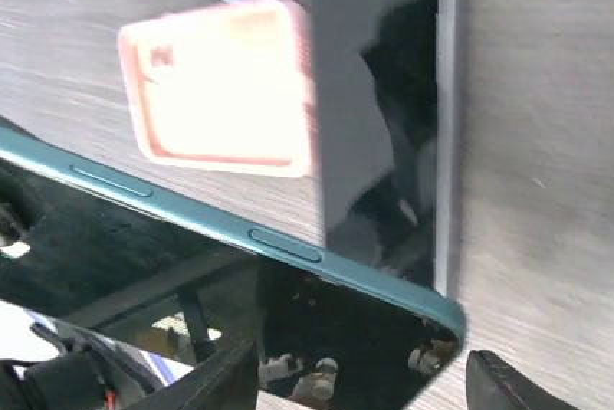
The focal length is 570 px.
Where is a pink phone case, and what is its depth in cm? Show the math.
Pixel: (219, 89)
Edge pixels: (209, 8), (225, 170)
Size in pixels = √((225 − 209)² + (170 − 8)²) = 163 px
Real size ≈ 8.1 cm
Distance = focal length × real size / size in pixels = 570 × 8.1 / 163 = 28.3 cm
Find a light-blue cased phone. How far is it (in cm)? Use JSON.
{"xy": [399, 302], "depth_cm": 13.8}
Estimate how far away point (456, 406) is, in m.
0.25
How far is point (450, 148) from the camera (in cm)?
20.7
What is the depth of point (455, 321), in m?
0.14
